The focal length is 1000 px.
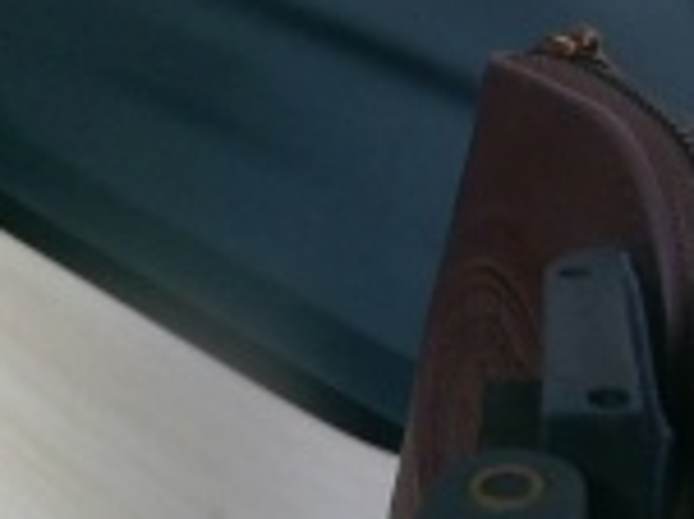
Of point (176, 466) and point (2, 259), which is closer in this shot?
point (176, 466)

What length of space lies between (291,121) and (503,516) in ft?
0.806

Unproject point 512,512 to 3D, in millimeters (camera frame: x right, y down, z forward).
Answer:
(11, 17, 67)

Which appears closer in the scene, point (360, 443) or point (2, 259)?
point (360, 443)

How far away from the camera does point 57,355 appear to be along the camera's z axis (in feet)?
1.106

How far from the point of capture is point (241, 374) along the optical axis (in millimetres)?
307

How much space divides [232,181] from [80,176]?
0.178 ft

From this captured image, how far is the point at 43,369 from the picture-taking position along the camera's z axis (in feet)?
1.112

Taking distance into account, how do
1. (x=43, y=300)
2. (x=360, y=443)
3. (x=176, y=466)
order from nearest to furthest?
(x=360, y=443), (x=176, y=466), (x=43, y=300)

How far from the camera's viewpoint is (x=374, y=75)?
293 mm

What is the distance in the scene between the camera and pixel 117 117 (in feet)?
1.094

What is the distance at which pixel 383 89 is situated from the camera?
0.956 ft

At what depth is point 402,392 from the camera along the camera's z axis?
0.282m

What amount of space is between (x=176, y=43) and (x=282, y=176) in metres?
0.056

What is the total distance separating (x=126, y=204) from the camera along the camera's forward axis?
330 mm

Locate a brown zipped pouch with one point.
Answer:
(581, 213)

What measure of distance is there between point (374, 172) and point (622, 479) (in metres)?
0.220

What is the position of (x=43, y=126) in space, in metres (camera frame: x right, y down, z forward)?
(-0.093, -0.042, 0.346)
